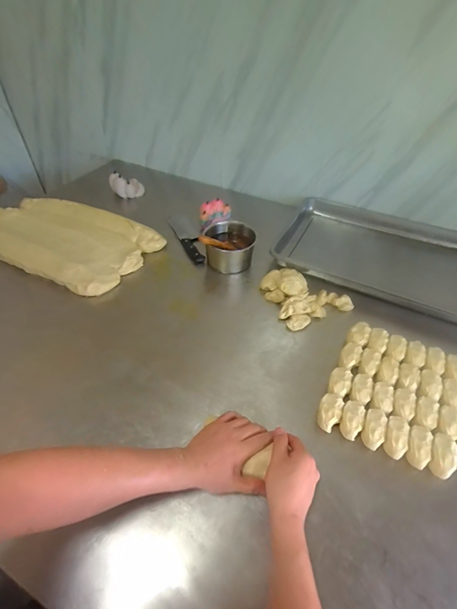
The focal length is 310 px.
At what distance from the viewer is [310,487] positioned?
46.2cm

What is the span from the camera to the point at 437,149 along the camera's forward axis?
932 millimetres

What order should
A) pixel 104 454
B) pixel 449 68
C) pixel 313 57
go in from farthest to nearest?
1. pixel 313 57
2. pixel 449 68
3. pixel 104 454

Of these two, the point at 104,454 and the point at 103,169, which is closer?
the point at 104,454

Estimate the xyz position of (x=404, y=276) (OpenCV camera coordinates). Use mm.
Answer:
(689, -111, 1215)

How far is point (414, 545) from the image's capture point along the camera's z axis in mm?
484

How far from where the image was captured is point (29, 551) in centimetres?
45.3

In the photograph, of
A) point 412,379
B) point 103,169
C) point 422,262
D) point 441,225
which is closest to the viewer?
point 412,379

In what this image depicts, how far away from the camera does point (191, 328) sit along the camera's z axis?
0.807m

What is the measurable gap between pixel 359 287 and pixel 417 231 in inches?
16.00

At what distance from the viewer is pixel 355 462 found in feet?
1.891

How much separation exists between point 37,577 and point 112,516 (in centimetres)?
11.2

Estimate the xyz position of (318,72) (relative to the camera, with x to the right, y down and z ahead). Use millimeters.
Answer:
(272, -703, 942)

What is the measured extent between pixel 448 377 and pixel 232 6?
4.095 feet

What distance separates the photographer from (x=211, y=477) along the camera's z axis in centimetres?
48.9

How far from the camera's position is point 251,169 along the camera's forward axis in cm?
131.8

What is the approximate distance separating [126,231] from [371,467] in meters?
0.977

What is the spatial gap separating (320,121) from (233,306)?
707 millimetres

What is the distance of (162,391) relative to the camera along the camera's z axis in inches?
26.17

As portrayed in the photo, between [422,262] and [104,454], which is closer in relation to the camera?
[104,454]

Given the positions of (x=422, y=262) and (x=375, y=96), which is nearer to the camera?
(x=375, y=96)

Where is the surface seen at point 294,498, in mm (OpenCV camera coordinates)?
(93, 270, 434)

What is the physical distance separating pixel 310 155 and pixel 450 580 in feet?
3.865
